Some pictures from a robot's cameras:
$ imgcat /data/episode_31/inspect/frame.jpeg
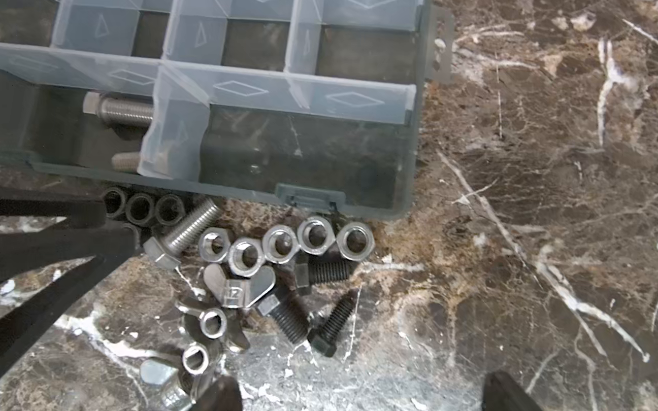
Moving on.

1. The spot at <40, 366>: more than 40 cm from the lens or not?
Nope.
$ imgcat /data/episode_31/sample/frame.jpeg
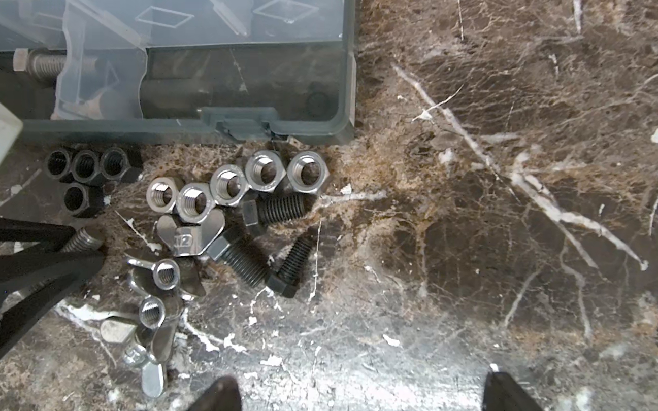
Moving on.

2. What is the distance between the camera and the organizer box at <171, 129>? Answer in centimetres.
Looking through the camera, the organizer box at <171, 129> is about 18.5 cm away.
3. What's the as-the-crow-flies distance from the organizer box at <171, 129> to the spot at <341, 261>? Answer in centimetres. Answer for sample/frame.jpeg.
Measured point to point, the organizer box at <171, 129> and the spot at <341, 261> are 11.3 cm apart.
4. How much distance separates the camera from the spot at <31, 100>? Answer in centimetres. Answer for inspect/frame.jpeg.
From where the picture was taken, the spot at <31, 100> is about 28.5 cm away.
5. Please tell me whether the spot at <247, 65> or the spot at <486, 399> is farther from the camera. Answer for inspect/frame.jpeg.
Of the spot at <247, 65> and the spot at <486, 399>, the more remote from the camera is the spot at <247, 65>.
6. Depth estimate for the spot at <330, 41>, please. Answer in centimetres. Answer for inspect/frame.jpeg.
The range from the camera to the spot at <330, 41> is 24.9 cm.
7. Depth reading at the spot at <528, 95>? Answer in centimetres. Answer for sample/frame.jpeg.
The scene depth at the spot at <528, 95> is 18.4 cm.
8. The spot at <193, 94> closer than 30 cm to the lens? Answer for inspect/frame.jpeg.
Yep.
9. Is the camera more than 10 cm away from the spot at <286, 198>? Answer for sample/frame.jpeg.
Yep.
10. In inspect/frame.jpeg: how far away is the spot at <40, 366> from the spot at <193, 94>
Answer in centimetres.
From the spot at <193, 94> to the spot at <40, 366> it is 20.8 cm.
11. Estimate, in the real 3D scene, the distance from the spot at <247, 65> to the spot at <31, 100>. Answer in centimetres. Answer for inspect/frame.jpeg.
The vector from the spot at <247, 65> to the spot at <31, 100> has a length of 16.8 cm.
